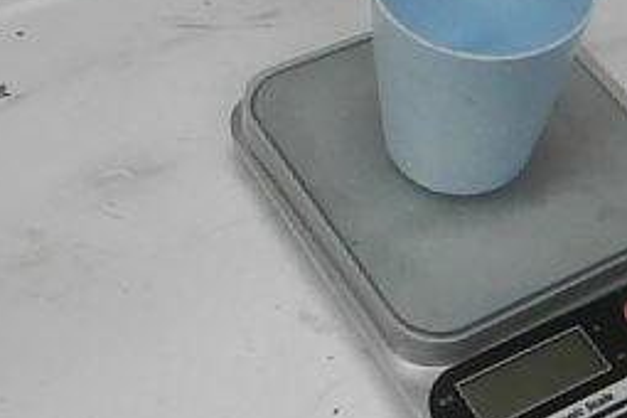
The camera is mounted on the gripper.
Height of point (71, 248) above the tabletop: 0 mm
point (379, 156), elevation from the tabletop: 38 mm
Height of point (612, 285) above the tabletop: 22 mm
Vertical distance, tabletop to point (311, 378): 0 mm
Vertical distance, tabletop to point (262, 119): 37 mm
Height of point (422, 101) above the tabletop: 91 mm
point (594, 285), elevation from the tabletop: 26 mm
